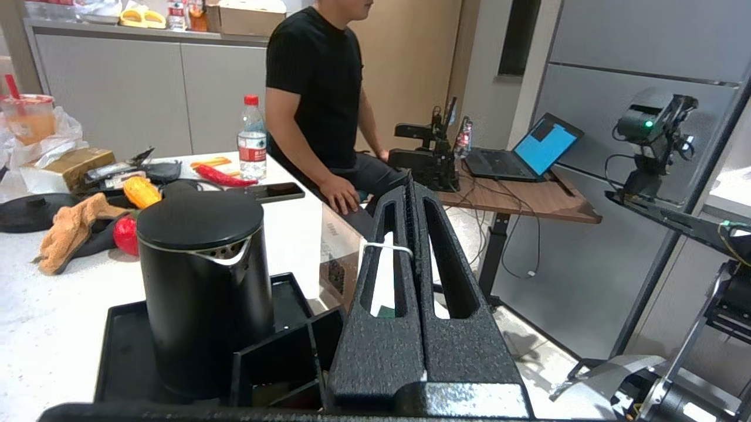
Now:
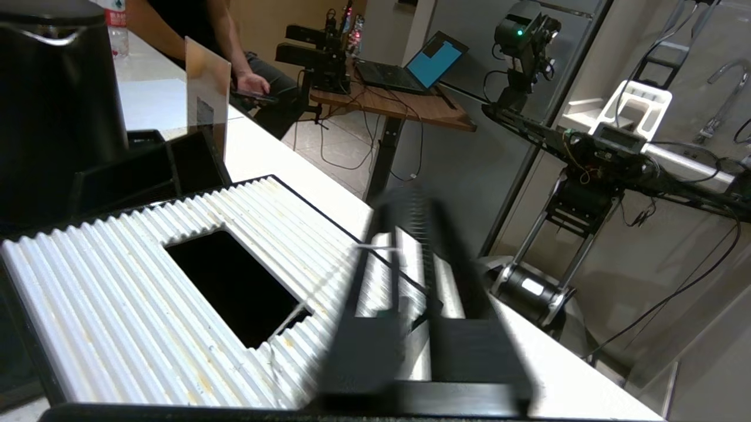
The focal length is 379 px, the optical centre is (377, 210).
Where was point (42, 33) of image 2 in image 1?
[220, 253]
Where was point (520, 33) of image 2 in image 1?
[649, 124]
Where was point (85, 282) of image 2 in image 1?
out of view
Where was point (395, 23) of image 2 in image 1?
[495, 94]
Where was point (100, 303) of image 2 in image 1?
out of view
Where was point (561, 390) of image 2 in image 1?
out of view
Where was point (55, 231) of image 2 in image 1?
out of view
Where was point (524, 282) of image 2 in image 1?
[686, 408]
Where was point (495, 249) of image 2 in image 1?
[633, 345]
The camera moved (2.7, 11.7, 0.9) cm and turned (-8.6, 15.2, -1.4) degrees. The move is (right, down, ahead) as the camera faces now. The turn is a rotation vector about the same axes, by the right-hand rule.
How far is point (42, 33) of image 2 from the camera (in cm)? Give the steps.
In image 1: (220, 253)
Lens distortion: small
With the camera's turn undone = (220, 253) rotated by (8.6, -15.2, 1.4) degrees = (85, 192)
Parallax in y = 192 - 33 = 159 px
Pixels from centre = 192 - 210 = -18 px
Depth = (focal length × move down - pixels from centre × move ahead) / parallax = (379 × 11.7 - (-18) × 0.9) / 159 = (4434.3 - (-16.2)) / 159 = 4450.5 / 159 = 28.0 cm
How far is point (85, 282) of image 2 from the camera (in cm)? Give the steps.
In image 1: out of view, so can't triangulate
Depth by eye ≈ 13.7 cm
